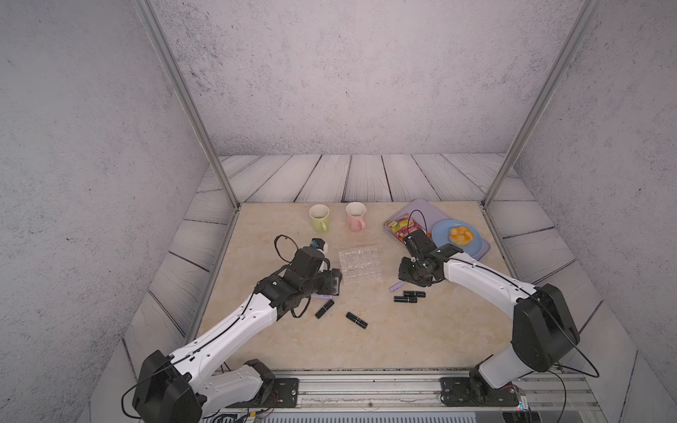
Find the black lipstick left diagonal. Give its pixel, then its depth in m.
(330, 302), 0.908 m
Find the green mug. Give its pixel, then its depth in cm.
(319, 213), 109.0 cm
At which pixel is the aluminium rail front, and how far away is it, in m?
(320, 392), 0.758 m
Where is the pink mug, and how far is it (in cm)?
(355, 210), 108.8 cm
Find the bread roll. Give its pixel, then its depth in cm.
(460, 235), 106.5 cm
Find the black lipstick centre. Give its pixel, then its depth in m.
(349, 316), 0.879 m
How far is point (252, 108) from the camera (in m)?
0.937
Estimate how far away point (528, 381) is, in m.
0.777
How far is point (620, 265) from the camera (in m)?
0.663
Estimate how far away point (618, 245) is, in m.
0.664
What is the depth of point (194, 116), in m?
0.927
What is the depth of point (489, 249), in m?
1.055
